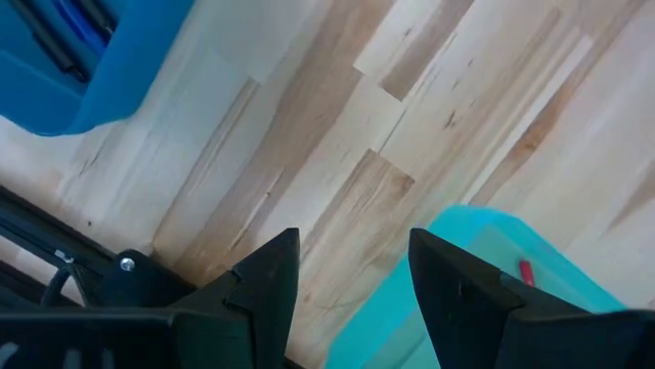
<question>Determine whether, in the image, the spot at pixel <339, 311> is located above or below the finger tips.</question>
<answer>below</answer>
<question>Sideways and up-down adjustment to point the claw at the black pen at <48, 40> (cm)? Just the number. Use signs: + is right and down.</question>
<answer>(-20.0, -7.3)</answer>
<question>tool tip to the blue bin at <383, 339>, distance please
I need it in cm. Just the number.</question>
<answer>19.5</answer>
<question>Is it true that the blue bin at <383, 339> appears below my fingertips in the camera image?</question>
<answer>yes</answer>
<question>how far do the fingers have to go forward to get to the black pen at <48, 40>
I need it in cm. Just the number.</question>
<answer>14.5</answer>
